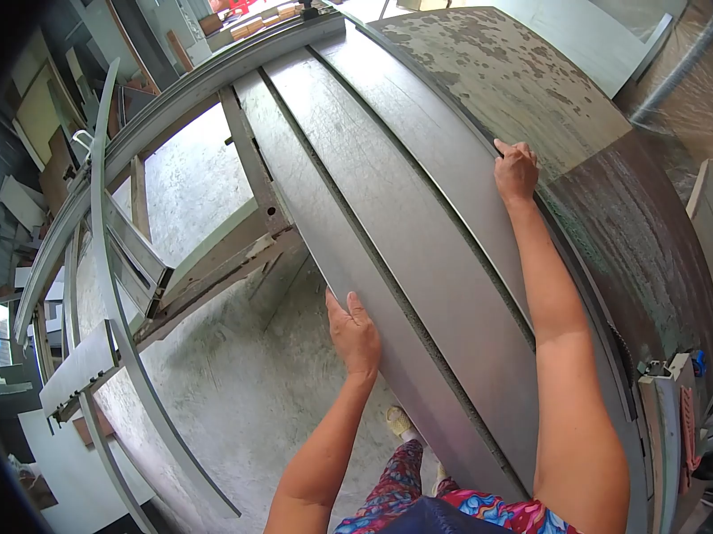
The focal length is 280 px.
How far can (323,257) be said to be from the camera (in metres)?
0.425

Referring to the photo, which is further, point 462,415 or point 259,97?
point 259,97

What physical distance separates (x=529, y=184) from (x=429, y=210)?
0.553ft

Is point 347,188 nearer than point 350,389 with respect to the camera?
No

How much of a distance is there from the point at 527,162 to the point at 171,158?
1.899 meters

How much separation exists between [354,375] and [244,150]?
46.4cm

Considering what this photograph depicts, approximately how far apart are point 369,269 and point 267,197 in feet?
0.725

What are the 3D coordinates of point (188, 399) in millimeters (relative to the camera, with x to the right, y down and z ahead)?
(-876, 661, 1095)

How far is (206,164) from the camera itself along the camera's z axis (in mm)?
1407

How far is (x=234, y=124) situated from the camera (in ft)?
1.670

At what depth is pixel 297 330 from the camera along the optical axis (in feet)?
3.956

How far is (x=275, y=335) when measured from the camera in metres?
1.202

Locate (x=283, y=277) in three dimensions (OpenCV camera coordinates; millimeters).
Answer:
(-342, 47, 1263)

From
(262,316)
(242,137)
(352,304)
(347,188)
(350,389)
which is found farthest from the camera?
(262,316)

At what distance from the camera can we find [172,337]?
3.871 ft

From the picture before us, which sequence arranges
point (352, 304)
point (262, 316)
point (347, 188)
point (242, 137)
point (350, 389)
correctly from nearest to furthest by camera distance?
point (350, 389)
point (352, 304)
point (347, 188)
point (242, 137)
point (262, 316)

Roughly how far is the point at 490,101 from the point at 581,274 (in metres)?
0.399

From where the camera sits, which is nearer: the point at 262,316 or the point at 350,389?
the point at 350,389

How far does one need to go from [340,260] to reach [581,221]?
450 millimetres

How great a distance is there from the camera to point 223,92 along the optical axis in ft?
1.774

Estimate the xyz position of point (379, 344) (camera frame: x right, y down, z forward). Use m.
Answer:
(0.030, 0.106, 0.368)

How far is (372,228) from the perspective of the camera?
428mm

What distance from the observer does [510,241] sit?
404 millimetres
